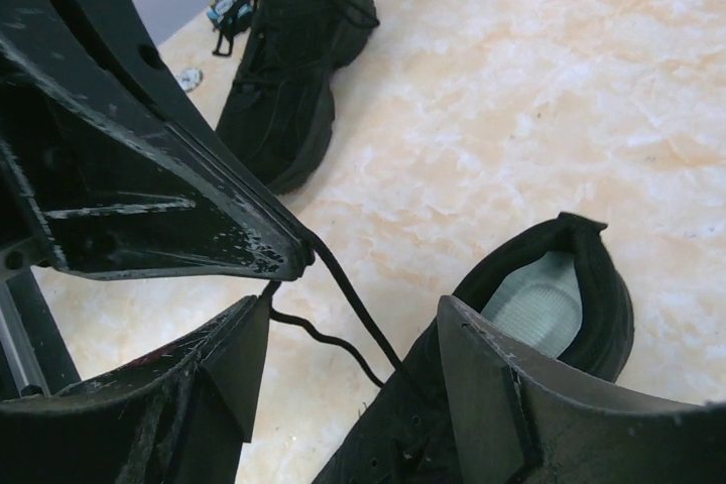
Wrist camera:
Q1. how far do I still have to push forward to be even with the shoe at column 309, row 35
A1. 300 mm

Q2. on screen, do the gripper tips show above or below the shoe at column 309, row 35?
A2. below

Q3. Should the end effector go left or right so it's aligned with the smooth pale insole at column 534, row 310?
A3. right

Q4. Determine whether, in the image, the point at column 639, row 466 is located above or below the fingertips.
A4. below

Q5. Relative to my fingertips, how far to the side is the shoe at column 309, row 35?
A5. 40 mm to the left

